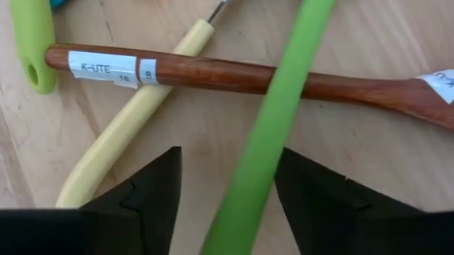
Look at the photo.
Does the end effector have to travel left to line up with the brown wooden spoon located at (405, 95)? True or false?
False
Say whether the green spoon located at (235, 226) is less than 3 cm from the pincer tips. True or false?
False
